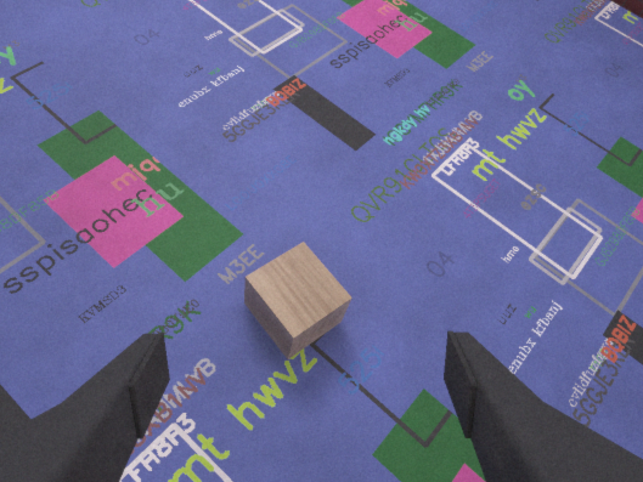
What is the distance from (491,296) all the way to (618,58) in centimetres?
30.4

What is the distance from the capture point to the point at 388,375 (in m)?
0.30

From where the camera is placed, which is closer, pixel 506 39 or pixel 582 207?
pixel 582 207

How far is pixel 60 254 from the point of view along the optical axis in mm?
310

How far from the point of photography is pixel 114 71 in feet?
1.29

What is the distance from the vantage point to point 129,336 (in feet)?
0.95

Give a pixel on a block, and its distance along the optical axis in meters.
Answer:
(295,299), 0.280 meters

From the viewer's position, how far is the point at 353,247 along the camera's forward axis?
342mm

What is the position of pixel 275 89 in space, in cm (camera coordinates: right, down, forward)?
(-3.6, -11.7, 40.9)

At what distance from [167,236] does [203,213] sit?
0.092ft

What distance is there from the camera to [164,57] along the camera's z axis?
409 millimetres

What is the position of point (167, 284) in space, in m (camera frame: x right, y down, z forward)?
(-0.091, 0.026, 0.309)

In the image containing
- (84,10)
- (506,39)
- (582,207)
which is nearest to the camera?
(582,207)

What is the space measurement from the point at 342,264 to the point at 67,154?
19.5cm

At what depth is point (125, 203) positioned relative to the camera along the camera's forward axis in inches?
13.18

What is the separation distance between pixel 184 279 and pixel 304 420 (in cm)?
10.8

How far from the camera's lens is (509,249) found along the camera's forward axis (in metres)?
0.36
